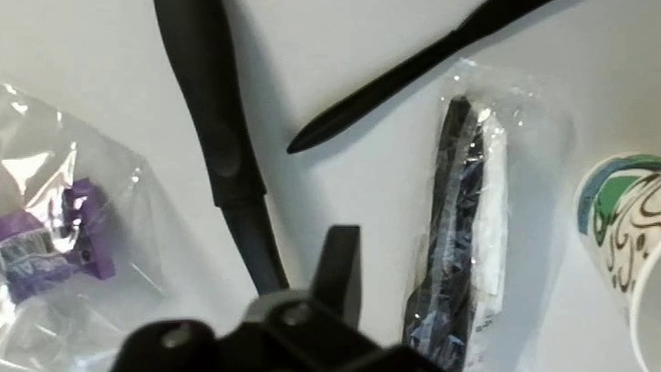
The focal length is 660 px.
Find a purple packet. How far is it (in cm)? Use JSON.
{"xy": [47, 249], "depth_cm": 31.5}
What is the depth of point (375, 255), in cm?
35.1
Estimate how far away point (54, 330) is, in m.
0.333
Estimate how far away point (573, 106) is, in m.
0.337
